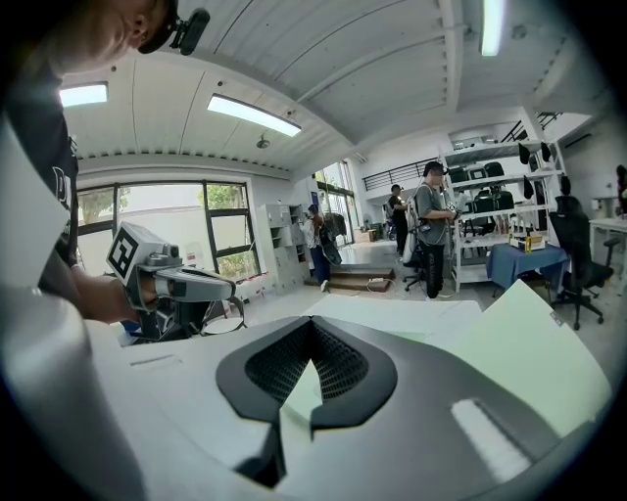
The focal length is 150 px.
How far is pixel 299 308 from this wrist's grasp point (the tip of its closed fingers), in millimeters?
2354

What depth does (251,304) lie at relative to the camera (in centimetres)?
257.9

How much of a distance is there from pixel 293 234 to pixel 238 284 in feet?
5.011

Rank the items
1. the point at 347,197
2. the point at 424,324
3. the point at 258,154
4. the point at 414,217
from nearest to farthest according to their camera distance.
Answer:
the point at 424,324
the point at 414,217
the point at 258,154
the point at 347,197

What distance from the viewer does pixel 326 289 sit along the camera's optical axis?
2812 mm

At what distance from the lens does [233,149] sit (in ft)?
7.367

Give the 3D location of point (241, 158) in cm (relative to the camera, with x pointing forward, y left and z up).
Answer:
(260.5, 148.4, 180.2)

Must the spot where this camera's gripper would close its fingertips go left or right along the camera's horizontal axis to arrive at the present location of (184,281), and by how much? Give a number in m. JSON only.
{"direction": "left", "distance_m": 0.156}

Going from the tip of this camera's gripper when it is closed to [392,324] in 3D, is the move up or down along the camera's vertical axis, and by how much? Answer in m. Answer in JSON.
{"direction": "down", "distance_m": 0.223}

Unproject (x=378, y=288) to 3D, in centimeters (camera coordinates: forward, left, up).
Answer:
(218.5, -101.6, -66.7)

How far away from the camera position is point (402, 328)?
0.415 meters

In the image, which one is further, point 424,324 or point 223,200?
point 223,200

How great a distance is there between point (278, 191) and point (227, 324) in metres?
3.197

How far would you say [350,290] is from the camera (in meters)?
2.535

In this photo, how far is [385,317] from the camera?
0.501 m

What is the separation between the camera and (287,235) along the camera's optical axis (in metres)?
3.041

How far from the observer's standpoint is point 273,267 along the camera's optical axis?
2920 mm

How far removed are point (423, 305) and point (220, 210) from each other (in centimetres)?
342.9

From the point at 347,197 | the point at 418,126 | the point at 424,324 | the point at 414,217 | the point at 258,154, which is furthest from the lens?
the point at 347,197

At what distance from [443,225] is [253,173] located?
11.768 feet

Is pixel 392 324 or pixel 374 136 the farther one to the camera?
pixel 374 136

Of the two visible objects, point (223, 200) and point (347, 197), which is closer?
point (223, 200)

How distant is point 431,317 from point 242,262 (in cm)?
336.8

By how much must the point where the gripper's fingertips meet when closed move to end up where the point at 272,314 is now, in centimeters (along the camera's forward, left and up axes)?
(205.5, 63.9, -102.6)

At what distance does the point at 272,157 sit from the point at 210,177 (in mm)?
1374

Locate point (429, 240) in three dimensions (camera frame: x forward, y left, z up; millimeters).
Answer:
(1418, -1291, 64)

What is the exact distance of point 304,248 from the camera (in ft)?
11.555
